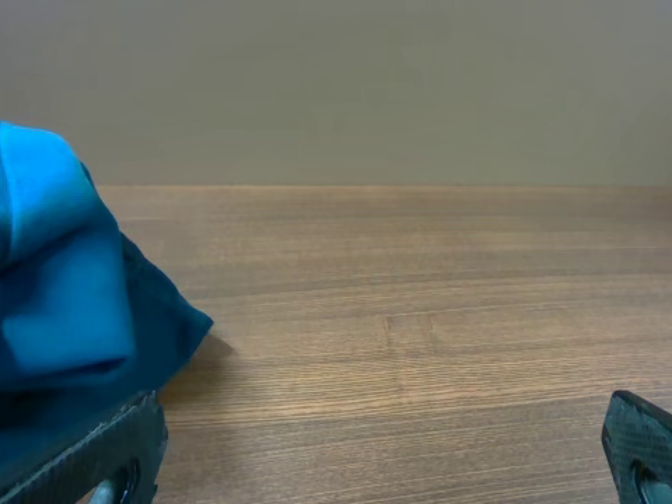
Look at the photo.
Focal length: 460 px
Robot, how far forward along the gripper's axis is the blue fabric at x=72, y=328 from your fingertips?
About 3.7 inches.
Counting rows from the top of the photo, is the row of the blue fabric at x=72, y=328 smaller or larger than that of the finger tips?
Smaller.
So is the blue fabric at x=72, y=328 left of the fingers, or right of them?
Left.
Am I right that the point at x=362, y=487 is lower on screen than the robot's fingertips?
Yes.
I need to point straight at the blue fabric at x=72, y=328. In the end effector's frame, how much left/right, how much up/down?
Left 5.5 inches / down 1.8 inches.
